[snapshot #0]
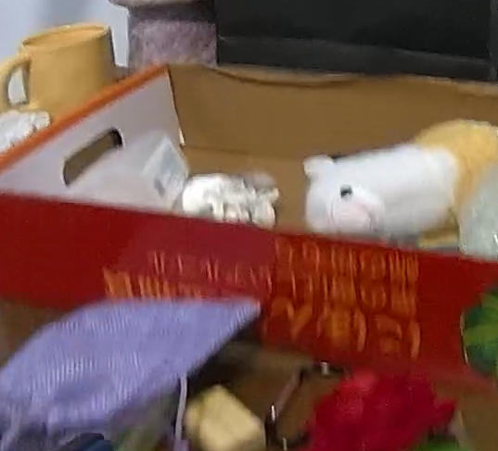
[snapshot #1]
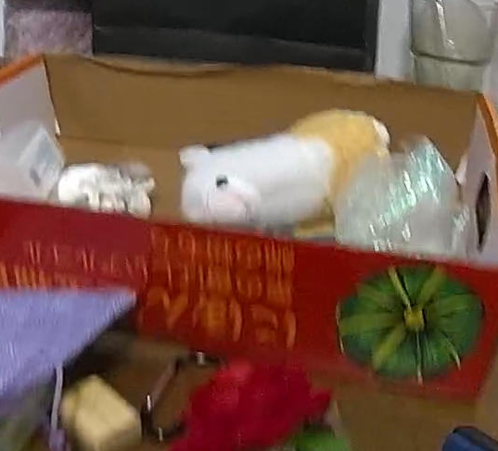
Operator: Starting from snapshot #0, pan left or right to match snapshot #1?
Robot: right
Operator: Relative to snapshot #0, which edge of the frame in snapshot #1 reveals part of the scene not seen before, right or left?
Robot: right
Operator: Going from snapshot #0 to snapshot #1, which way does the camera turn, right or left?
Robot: right
